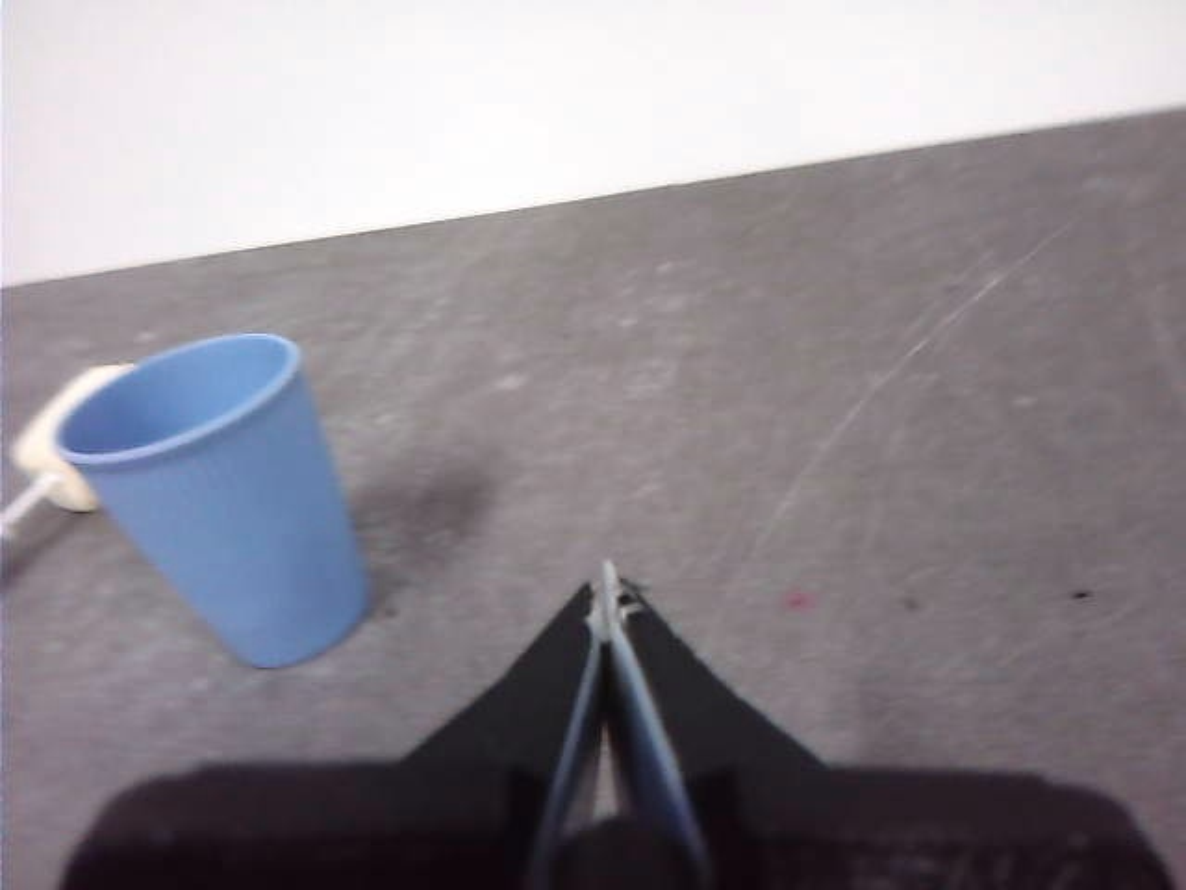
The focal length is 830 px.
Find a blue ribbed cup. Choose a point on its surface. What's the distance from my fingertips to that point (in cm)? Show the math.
Where the fingertips would meet: at (607, 604), depth ≈ 13.4 cm
Blue ribbed cup: at (199, 449), depth ≈ 25.8 cm
Forward = object depth - fingertip depth = 25.8 - 13.4 = 12.4 cm
Right of the fingertips ≈ -12.6 cm
Down from the fingertips ≈ -2.4 cm
Total distance = √(forward² + right² + down²) = √(12.4² + (-12.6)² + (-2.4)²) = 17.8 cm
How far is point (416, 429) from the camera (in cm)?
45.5
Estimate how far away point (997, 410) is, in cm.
36.4
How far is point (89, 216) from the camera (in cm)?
79.9
